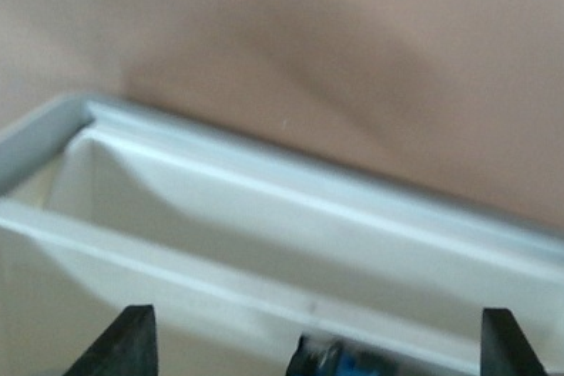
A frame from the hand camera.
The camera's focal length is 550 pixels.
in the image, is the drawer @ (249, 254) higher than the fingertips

yes

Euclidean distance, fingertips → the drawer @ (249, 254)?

12 cm

